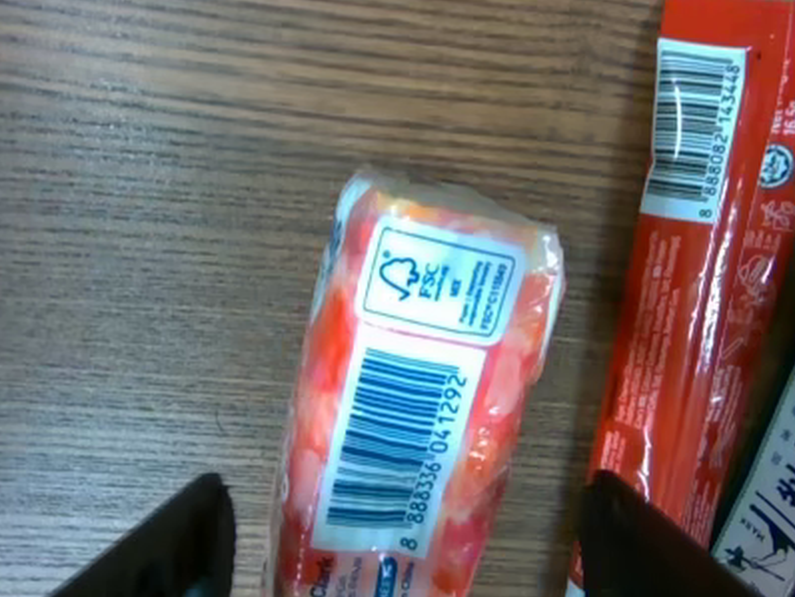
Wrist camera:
The gripper should point straight at the orange packet at (420, 318). How far must it move in each in-plane direction in centimetres? A rough figure will do.
Answer: right by 0, up by 3
